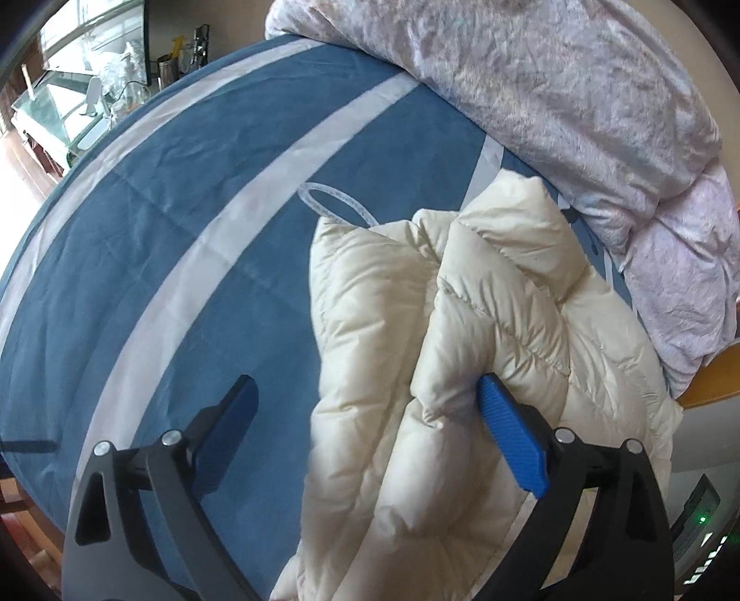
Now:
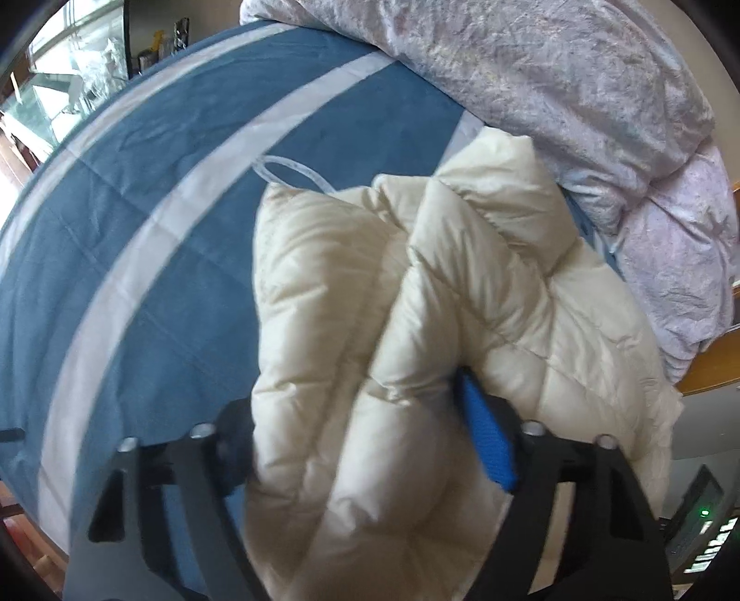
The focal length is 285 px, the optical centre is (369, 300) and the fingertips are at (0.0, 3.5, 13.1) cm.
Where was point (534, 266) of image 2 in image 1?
[548, 293]
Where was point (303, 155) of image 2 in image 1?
[344, 182]
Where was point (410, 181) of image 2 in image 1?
[447, 216]
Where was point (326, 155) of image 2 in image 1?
[365, 183]
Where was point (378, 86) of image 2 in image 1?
[407, 111]
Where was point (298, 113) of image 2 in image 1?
[336, 139]
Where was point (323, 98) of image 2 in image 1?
[359, 123]
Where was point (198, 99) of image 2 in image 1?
[236, 117]
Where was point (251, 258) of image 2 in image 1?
[309, 289]
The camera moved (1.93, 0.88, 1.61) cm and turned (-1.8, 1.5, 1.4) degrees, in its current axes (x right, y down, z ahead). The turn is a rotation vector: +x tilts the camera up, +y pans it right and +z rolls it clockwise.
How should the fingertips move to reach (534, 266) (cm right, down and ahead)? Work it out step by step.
Same point in image 1: (548, 293)
Lens distortion: too large to triangulate
Estimated depth ≈ 13.9 cm
Right of the camera ≈ 9.2 cm
Down from the camera ≈ -1.9 cm
From the fingertips = (right, down, depth) - fingertips = (9.2, -1.9, 13.9) - (0.0, 3.5, 13.1) = (9.2, -5.4, 0.8) cm
Would the fingertips close on that exact spot? no
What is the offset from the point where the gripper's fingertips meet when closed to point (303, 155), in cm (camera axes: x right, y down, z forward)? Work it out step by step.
Same point in image 1: (344, 182)
Lens distortion: too large to triangulate
Estimated depth ≈ 16.8 cm
Right of the camera ≈ -4.4 cm
Down from the camera ≈ -9.6 cm
From the fingertips = (right, down, depth) - fingertips = (-4.4, -9.6, 16.8) - (0.0, 3.5, 13.1) = (-4.4, -13.1, 3.7) cm
Would the fingertips close on that exact spot? no
